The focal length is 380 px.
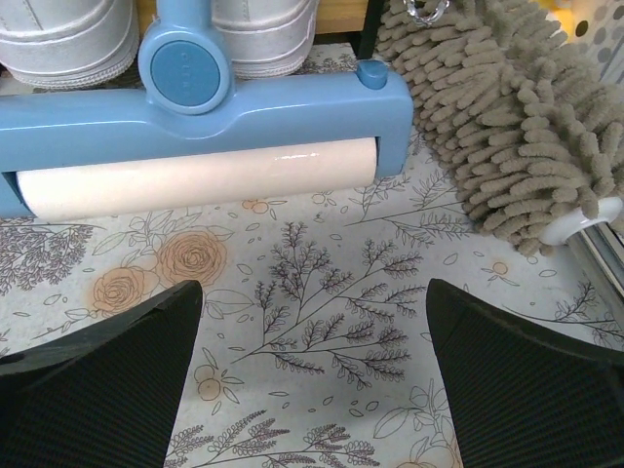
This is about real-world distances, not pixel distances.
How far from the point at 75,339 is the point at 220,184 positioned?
127 millimetres

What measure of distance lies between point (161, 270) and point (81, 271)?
1.69 inches

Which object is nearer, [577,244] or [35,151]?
[35,151]

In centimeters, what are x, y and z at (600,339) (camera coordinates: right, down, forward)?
(15.2, 5.3, 19.8)

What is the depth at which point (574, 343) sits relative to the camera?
0.269ft

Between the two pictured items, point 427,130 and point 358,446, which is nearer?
point 358,446

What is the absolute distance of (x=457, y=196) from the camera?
9.30 inches

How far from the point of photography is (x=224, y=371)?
0.595 ft

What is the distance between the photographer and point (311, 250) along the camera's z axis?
0.215 m

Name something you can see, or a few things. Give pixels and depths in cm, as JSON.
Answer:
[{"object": "grey chenille duster", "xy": [496, 127], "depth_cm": 20.8}, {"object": "floral mat", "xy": [313, 292], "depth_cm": 20.2}]

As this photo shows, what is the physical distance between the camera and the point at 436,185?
0.797ft

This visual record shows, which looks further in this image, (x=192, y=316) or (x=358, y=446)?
(x=358, y=446)

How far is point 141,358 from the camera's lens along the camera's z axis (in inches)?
3.85

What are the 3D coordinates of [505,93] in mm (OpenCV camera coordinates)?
(107, -81, 209)

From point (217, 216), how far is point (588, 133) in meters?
0.198

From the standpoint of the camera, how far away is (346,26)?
27.6cm

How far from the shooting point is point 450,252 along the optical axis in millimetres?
219

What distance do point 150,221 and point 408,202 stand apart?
15.5 cm
